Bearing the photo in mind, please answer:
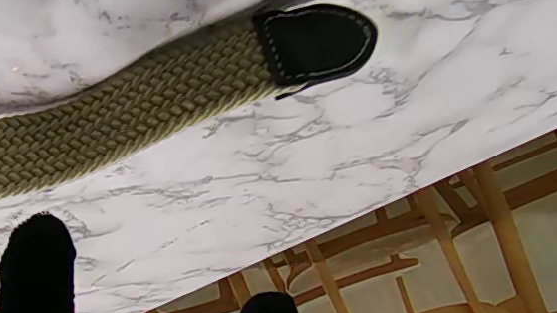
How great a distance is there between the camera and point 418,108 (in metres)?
0.332

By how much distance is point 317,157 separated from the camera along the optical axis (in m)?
0.342

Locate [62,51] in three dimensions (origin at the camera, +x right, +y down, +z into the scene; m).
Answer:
(-0.073, -0.037, 0.182)

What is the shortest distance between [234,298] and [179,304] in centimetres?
7.2

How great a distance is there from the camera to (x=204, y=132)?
0.876 ft

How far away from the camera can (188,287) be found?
0.503 m

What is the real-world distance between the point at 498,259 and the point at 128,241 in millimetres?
417

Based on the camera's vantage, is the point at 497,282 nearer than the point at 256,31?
No

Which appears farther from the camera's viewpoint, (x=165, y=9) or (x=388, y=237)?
(x=388, y=237)

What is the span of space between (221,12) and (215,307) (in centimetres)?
51.5

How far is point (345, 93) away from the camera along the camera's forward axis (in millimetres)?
286

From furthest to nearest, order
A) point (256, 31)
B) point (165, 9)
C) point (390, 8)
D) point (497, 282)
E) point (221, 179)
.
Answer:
point (497, 282)
point (221, 179)
point (390, 8)
point (256, 31)
point (165, 9)

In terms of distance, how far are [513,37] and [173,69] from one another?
0.172m

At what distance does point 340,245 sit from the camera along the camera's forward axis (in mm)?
649

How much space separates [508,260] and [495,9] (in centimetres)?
40.7

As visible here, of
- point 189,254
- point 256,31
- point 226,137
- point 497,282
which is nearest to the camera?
point 256,31

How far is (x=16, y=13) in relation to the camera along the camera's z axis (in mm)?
160

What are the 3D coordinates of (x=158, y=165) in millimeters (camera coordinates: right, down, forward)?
(-61, 4, 277)

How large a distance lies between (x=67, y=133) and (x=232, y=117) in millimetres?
87

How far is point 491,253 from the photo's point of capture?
24.52 inches

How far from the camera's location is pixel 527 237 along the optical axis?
2.044ft

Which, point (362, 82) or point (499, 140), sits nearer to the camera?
point (362, 82)

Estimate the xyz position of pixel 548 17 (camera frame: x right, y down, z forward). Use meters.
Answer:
(0.116, -0.059, 0.296)
